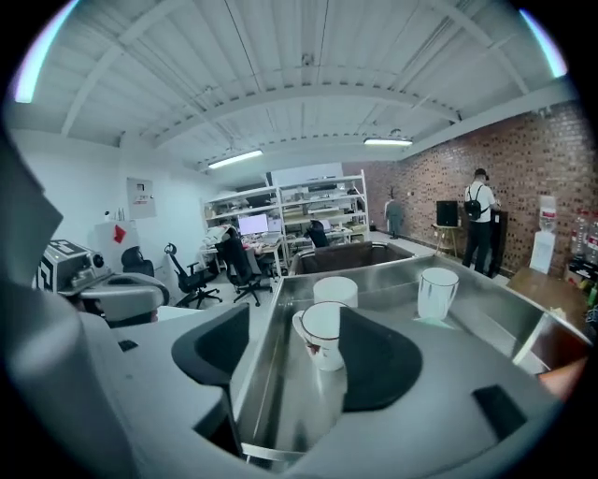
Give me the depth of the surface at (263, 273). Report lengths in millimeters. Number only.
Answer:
2072
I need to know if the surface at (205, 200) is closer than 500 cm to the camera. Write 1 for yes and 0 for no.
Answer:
1
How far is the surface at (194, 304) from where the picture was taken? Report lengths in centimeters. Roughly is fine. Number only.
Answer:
212
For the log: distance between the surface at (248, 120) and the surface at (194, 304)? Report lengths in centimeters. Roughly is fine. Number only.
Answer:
335
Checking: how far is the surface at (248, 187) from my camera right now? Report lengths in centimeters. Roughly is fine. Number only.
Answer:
477
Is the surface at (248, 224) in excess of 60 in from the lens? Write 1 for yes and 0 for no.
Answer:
1
